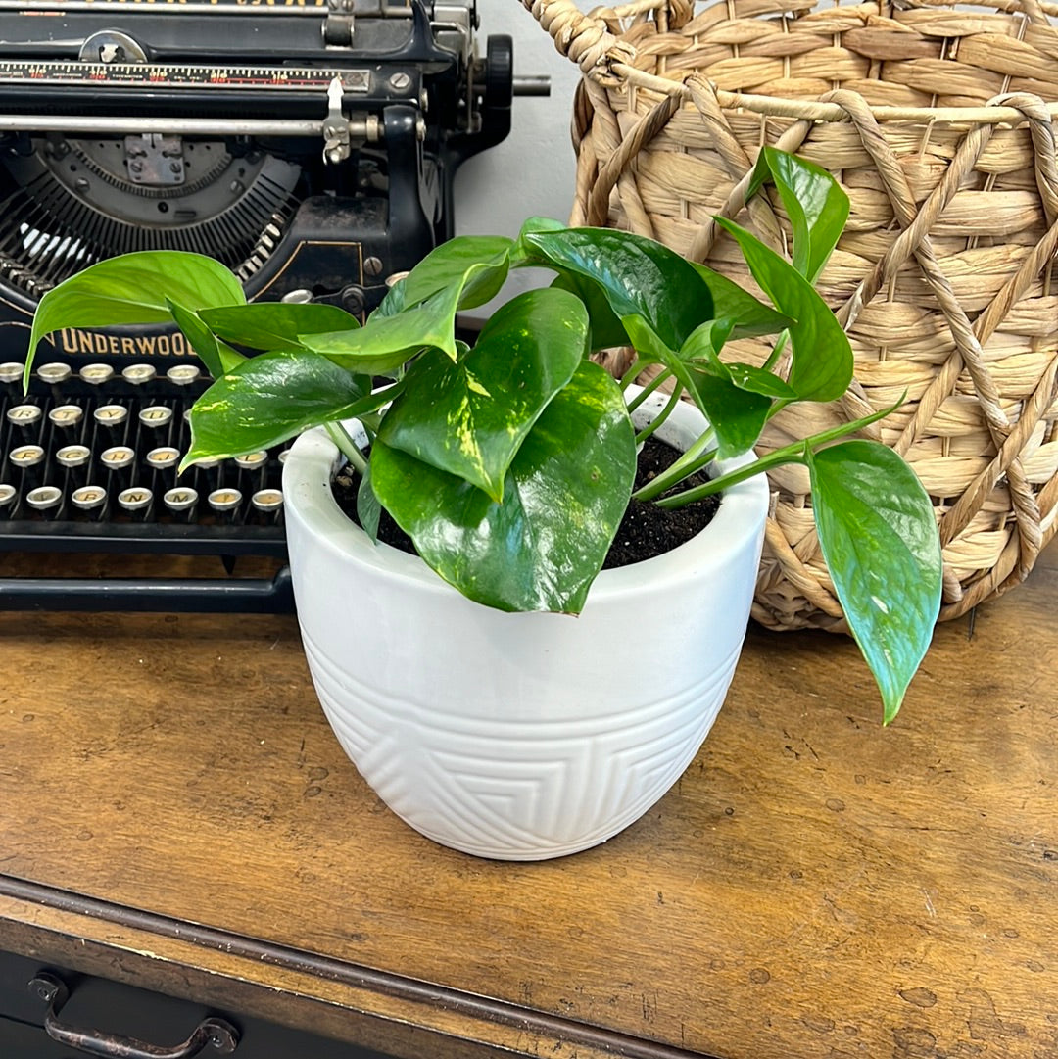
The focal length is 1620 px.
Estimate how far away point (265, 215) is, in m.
0.869
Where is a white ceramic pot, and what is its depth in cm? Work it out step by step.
Pixel: (517, 678)
Endpoints: (310, 661), (729, 682)
Apparent size = √((729 - 310)² + (682 - 661)²) = 420 px
True size ≈ 15.0 cm
Depth = focal length · true size / apparent size = 1620 · 15.0 / 420 = 57.9 cm
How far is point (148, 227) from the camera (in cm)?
88.9
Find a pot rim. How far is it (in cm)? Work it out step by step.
Pixel: (609, 585)
Endpoints: (287, 508), (757, 530)
Apparent size = √((757 - 287)² + (530 - 508)²) = 471 px
True size ≈ 16.8 cm
Depth = focal length · true size / apparent size = 1620 · 16.8 / 471 = 57.8 cm
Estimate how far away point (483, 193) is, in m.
1.062
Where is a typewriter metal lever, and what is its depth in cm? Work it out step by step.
Pixel: (344, 127)
Endpoints: (338, 77), (349, 156)
Apparent size = √((349 - 338)² + (156 - 77)²) = 80 px
True size ≈ 3.8 cm
Depth = focal length · true size / apparent size = 1620 · 3.8 / 80 = 77.0 cm
